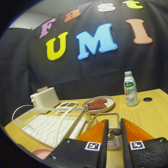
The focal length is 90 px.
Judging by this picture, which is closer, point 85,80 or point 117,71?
point 117,71

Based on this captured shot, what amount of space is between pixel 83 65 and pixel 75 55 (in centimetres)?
12.1

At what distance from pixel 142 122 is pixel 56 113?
497 millimetres

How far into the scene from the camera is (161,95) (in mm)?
334

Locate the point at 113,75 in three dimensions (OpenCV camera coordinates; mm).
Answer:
(202, -66, 574)

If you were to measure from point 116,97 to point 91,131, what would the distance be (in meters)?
0.50

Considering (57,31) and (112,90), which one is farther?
(57,31)

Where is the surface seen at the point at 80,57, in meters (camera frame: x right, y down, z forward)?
(-0.045, -0.247, 0.676)

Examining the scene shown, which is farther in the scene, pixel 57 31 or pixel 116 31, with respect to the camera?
pixel 57 31

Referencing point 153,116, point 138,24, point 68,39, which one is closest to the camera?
point 153,116

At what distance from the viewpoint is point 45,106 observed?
56.2 centimetres

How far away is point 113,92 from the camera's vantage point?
59.7cm

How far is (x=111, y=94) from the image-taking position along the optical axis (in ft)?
1.98

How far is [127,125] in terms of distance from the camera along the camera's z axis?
10.3 centimetres

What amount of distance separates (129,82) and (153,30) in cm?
56.4

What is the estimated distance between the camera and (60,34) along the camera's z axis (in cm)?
74.4

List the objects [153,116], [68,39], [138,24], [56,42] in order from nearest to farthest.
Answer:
1. [153,116]
2. [138,24]
3. [68,39]
4. [56,42]

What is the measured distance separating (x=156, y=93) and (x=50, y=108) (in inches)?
24.47

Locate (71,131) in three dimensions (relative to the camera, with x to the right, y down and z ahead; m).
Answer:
(-0.048, 0.150, 0.209)

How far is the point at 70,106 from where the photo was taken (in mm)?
567

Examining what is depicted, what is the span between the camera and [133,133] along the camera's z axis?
7.9 centimetres

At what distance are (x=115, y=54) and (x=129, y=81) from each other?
0.30 m

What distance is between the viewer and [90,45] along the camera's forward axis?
0.62 m
